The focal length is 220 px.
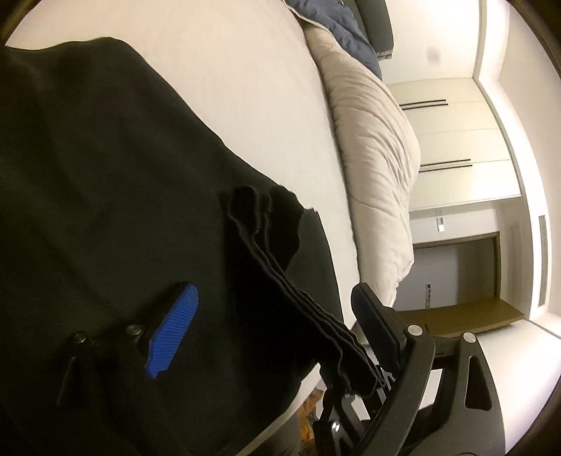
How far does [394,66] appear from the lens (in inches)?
69.35

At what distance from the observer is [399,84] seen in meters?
2.06
